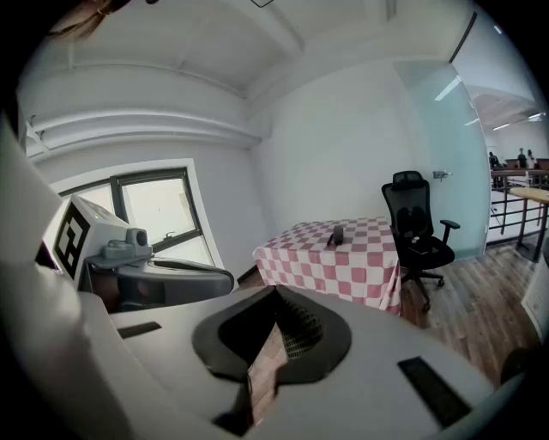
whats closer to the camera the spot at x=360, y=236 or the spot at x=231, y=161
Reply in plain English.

The spot at x=360, y=236 is nearer the lens.

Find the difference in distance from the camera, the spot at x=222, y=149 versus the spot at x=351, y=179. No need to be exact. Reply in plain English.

Approximately 1 ft.

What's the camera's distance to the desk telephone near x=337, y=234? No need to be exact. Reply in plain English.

The camera is 2 ft from the desk telephone near x=337, y=234.

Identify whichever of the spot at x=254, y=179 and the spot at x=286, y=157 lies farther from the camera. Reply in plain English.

The spot at x=254, y=179 is farther.

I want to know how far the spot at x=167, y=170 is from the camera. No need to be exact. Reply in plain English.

Close to 4 ft.

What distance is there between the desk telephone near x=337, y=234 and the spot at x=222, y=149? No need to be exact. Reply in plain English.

Around 6 ft.

